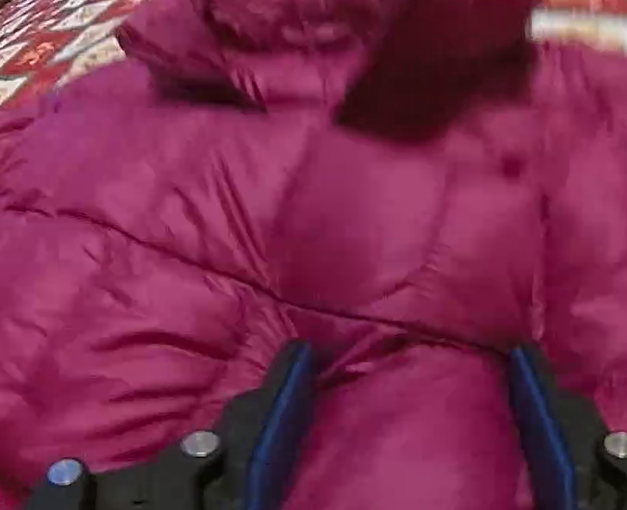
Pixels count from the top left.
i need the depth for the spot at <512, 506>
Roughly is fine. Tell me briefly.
It's about 89 mm away.

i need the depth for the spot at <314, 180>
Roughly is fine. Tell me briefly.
It's about 156 mm away.

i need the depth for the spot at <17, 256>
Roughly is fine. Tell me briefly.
It's about 160 mm away.

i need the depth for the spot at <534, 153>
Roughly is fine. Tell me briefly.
It's about 155 mm away.

